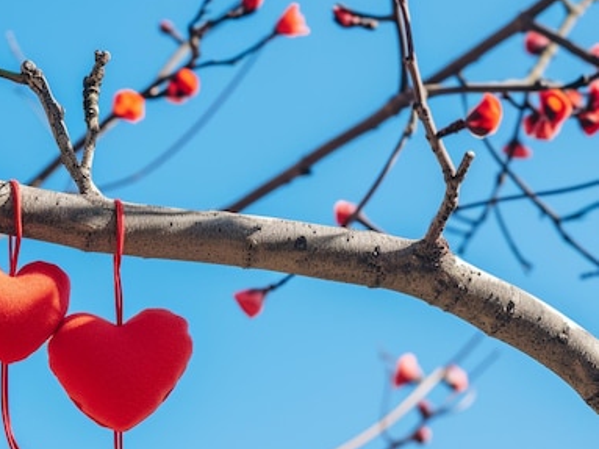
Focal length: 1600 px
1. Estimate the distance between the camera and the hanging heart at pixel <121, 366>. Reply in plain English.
Its depth is about 578 mm.
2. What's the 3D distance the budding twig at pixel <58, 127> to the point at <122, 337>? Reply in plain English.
My estimate is 80 mm.
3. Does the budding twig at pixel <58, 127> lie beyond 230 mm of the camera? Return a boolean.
True
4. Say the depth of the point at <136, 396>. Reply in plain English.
Around 585 mm.
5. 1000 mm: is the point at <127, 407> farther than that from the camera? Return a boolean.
False
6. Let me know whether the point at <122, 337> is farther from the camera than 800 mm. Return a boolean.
False
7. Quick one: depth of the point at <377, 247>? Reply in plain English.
Roughly 572 mm from the viewpoint.
